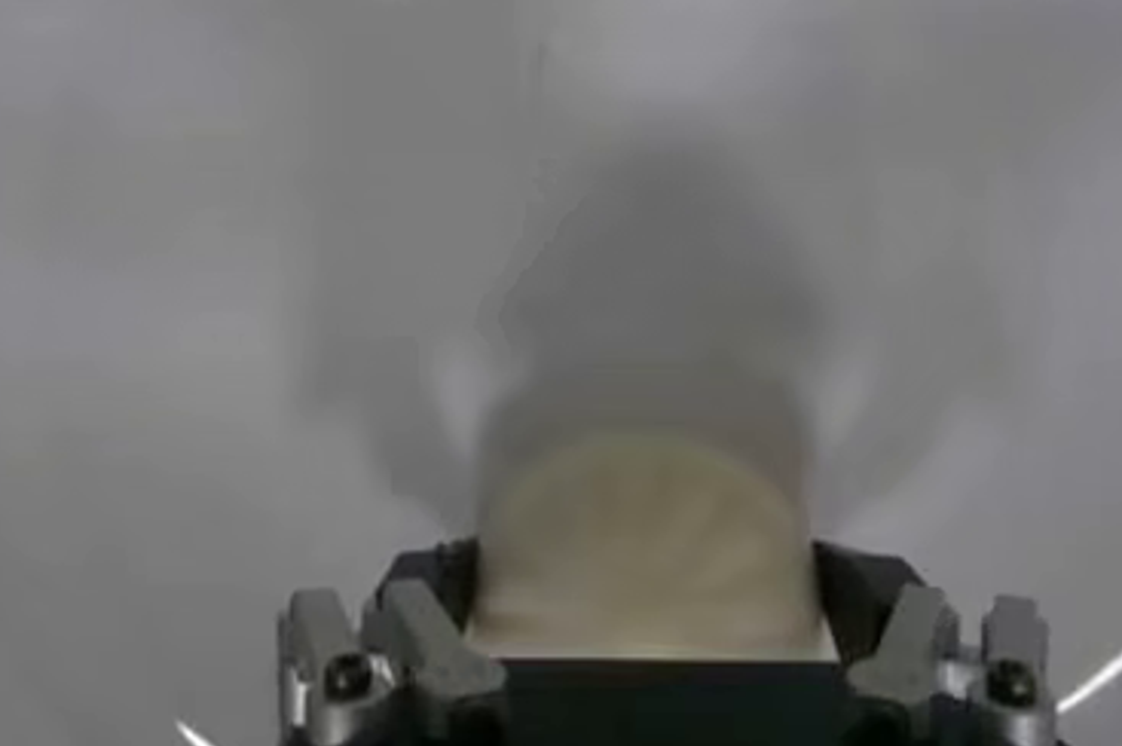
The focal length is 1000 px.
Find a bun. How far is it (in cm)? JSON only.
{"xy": [646, 542], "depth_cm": 22.8}
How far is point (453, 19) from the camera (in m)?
0.244
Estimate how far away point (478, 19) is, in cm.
24.4
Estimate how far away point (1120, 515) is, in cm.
24.0
